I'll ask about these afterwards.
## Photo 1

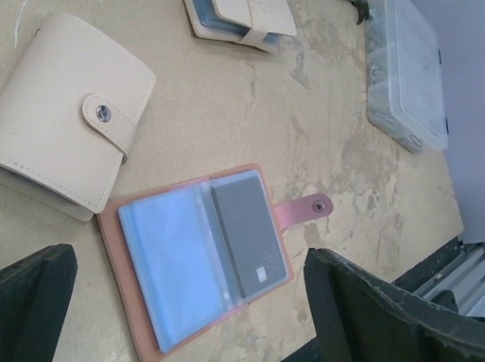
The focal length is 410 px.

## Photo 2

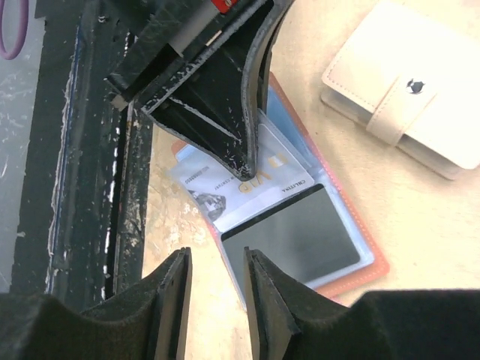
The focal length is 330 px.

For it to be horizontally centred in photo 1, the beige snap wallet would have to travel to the right.
